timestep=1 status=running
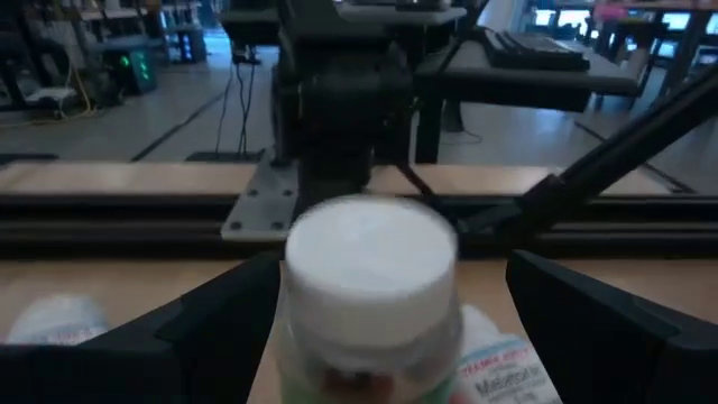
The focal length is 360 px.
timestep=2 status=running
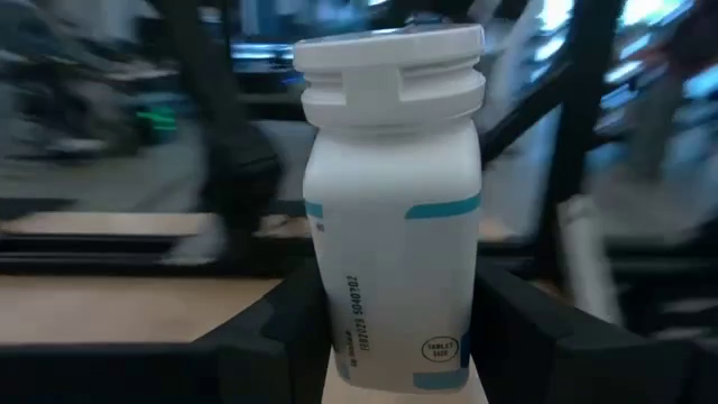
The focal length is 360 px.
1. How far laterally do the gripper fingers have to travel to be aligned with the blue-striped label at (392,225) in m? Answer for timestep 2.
Left by 0.004 metres
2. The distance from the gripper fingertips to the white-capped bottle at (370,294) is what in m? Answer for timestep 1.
Roughly 0.028 metres
